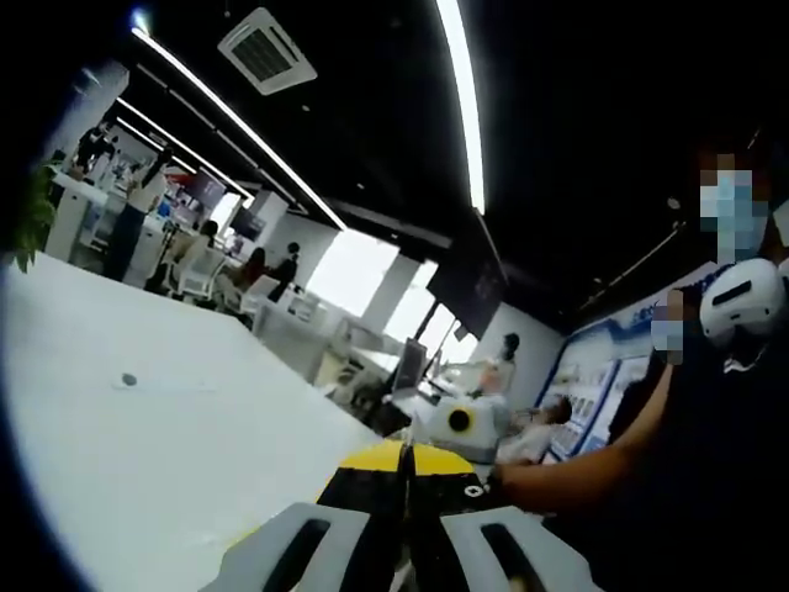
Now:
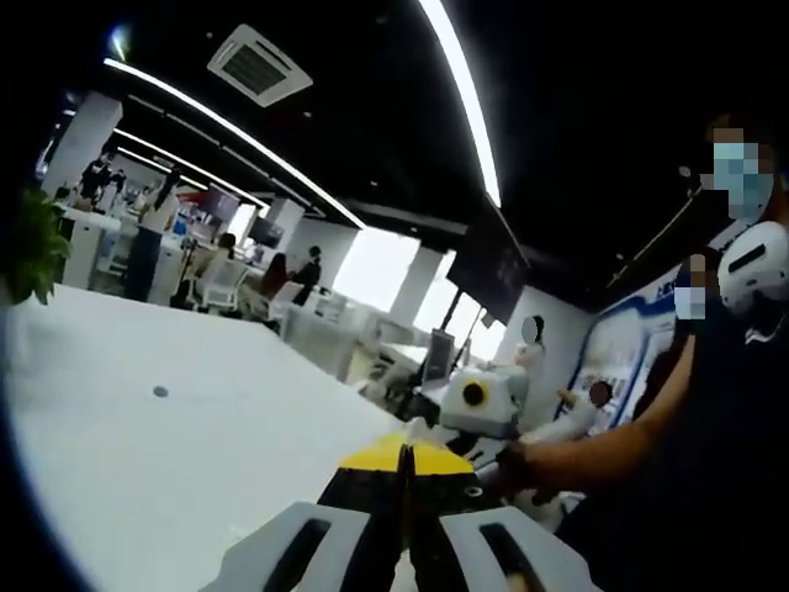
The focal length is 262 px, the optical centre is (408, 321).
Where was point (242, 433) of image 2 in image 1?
[210, 430]
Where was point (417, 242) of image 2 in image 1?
[396, 249]
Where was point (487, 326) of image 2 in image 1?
[459, 338]
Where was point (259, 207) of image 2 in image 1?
[244, 198]
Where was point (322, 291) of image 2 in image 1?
[296, 289]
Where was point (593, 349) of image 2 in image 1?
[563, 369]
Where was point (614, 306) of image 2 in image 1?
[587, 328]
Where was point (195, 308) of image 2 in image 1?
[170, 294]
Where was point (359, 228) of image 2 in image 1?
[339, 229]
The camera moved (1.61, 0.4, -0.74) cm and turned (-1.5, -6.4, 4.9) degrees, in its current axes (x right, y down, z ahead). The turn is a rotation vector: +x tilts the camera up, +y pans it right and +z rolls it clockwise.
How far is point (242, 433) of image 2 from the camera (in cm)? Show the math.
Same point in image 1: (210, 430)
Lens distortion: too large to triangulate
Estimated depth ≈ 42.1 cm
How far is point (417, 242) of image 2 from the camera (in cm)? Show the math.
Same point in image 1: (396, 249)
Lens distortion: small
Corrected for the turn = (396, 249) rotated by (1.5, 6.4, -4.9) degrees = (419, 242)
Shift in x = 419 - 417 = 2 px, too small to triangulate
Estimated depth ≈ 547.0 cm
